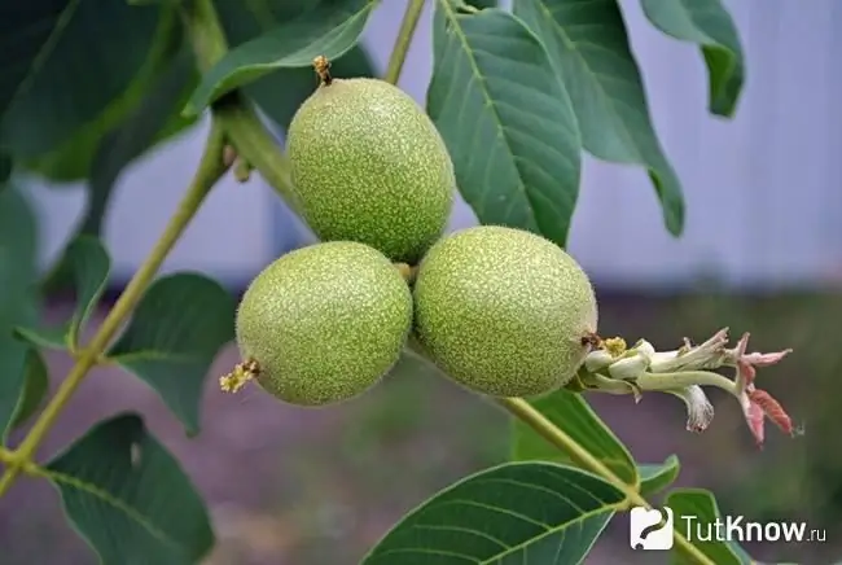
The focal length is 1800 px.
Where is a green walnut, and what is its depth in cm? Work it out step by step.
Pixel: (371, 167)
Endpoints: (315, 91), (428, 248)
Span in pixels = √((428 − 315)² + (248 − 91)²) = 193 px
Real span ≈ 4.1 cm
Distance = focal length × real span / span in pixels = 1800 × 4.1 / 193 = 38.2 cm
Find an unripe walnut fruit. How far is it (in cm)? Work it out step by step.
Pixel: (504, 311)
Endpoints: (419, 268), (587, 353)
Span in pixels = √((587 − 419)² + (353 − 268)²) = 188 px
Real span ≈ 3.9 cm
Distance = focal length × real span / span in pixels = 1800 × 3.9 / 188 = 37.3 cm
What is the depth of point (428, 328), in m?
0.38
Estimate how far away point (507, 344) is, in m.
0.37
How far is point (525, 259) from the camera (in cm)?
37.2
